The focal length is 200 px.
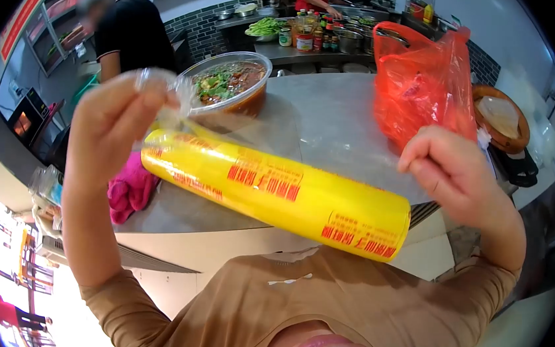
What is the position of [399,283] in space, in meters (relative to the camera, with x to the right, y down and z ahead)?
(0.157, 0.137, 0.196)

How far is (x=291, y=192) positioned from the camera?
223mm

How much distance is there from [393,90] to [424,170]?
283 mm

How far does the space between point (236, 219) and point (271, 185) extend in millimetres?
108

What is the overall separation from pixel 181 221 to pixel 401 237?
32.7 cm

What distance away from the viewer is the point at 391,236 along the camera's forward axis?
18.7 centimetres

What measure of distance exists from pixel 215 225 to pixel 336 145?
9.89 inches

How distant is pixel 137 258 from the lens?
856 mm

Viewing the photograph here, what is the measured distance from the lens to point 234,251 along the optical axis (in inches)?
63.82

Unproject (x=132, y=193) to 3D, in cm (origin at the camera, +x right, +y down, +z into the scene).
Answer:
(-27.3, 3.4, 30.9)

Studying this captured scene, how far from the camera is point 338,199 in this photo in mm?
210

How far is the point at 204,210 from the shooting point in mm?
316

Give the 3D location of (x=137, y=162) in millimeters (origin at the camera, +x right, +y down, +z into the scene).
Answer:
(-267, -26, 320)

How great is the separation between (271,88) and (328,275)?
1.397 feet

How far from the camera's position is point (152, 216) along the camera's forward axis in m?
0.319

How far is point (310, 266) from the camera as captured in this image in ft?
0.882

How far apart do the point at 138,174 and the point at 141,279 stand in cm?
154.4

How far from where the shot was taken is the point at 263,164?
9.43 inches
